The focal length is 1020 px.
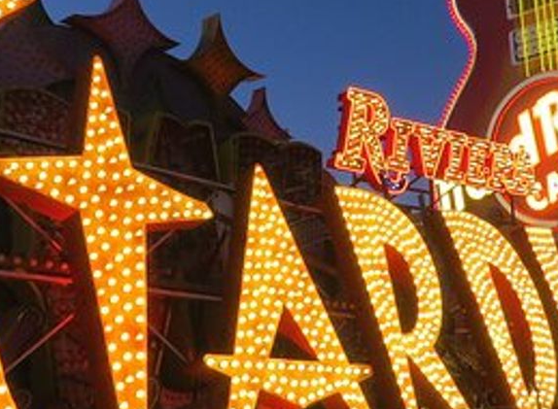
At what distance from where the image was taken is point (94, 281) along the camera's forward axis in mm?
9222

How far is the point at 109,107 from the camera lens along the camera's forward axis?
10023mm

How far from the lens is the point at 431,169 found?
52.8 ft

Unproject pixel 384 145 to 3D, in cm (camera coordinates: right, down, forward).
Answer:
(158, -90, 1540)

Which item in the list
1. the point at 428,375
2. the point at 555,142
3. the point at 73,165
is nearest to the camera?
the point at 73,165

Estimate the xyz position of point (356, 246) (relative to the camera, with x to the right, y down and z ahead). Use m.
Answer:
(0.94, 0.50, 12.60)

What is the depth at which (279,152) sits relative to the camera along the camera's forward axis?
17.7m

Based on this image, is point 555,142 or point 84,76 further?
point 555,142

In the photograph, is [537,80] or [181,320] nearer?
[181,320]

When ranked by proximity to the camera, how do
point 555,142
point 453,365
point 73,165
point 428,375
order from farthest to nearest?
1. point 555,142
2. point 453,365
3. point 428,375
4. point 73,165

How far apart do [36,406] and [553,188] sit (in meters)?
17.4

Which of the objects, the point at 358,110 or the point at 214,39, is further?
the point at 214,39

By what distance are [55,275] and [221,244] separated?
4087mm

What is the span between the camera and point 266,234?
11.3 m

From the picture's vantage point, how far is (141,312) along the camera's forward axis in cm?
950

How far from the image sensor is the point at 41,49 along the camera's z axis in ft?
51.5

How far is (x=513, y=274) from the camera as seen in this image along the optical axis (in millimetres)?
15030

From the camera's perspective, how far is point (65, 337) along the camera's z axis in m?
13.2

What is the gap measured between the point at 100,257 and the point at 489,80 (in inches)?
828

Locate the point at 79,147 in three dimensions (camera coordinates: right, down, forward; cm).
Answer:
(-190, -54, 963)

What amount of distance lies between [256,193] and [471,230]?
4.45 m

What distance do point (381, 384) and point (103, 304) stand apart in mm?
4397

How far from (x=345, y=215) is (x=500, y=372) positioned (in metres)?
3.25
